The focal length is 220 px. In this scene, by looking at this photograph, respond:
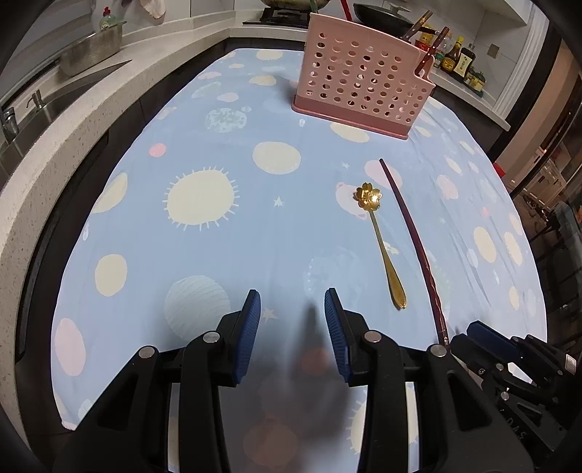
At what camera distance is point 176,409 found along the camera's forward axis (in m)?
0.096

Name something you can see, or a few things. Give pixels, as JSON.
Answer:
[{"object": "metal colander", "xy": [91, 50]}]

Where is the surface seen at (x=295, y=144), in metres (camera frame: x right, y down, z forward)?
(0.004, -0.100, 0.233)

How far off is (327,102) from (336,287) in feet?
0.781

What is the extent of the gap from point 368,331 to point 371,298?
0.267 ft

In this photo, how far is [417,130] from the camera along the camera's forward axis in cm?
32.0

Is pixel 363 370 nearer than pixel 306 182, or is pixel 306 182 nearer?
pixel 363 370

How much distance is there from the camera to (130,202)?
0.544ft

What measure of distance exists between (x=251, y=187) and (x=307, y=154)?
0.253 feet

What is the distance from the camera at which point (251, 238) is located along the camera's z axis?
0.169m

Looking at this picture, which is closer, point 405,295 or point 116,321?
point 116,321

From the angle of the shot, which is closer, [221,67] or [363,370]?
[363,370]

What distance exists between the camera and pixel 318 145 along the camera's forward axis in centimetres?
23.9

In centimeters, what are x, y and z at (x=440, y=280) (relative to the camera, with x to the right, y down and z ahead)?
(14.0, 4.2, 17.4)

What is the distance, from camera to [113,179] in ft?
0.578

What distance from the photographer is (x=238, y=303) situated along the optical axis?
142 mm

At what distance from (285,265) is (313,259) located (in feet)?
0.073

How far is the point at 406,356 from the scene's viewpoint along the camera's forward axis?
0.230 feet
